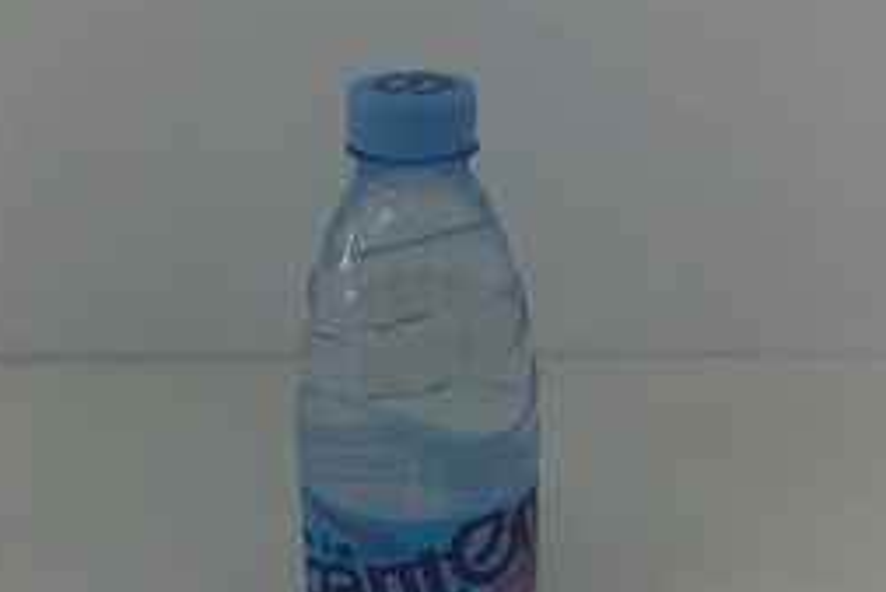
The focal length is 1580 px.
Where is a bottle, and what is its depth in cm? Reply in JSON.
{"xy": [418, 369], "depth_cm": 40.0}
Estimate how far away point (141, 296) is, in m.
0.65
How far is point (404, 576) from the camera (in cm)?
41.4
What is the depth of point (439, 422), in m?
0.40
